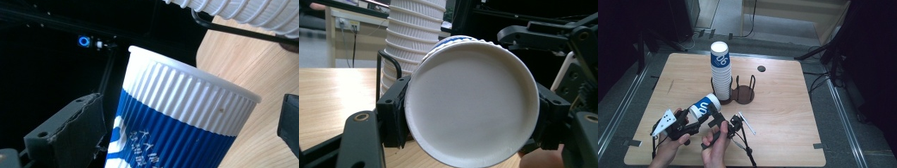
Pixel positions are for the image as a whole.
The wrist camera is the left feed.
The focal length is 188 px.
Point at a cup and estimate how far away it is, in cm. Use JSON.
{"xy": [174, 133], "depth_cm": 7.3}
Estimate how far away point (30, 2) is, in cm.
122.5
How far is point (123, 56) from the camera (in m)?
1.311
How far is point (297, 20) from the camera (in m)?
0.177
